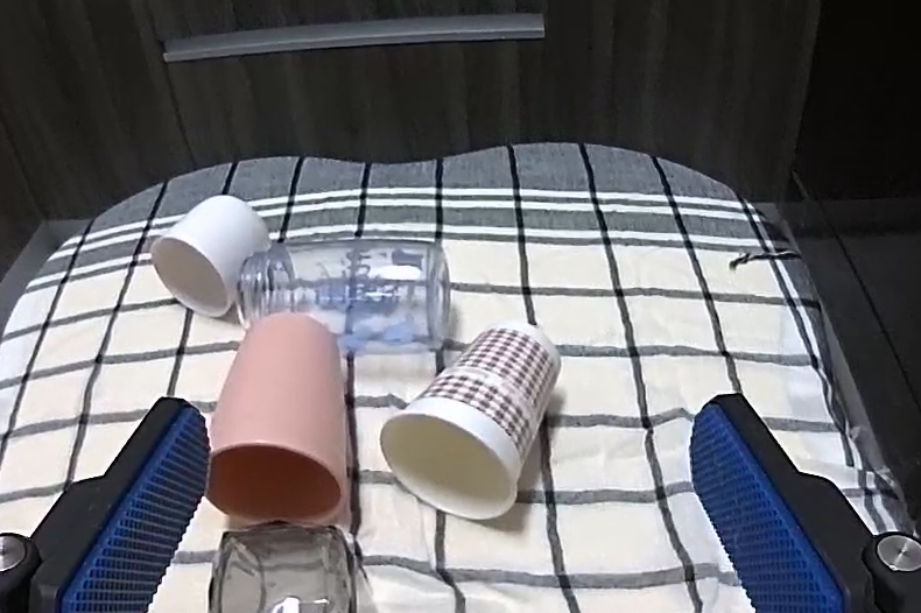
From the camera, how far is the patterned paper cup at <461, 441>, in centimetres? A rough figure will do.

about 32 cm

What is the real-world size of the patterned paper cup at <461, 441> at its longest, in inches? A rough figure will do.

about 4 in

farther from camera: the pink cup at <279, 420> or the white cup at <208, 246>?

the white cup

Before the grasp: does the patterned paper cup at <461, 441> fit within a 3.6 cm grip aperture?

no

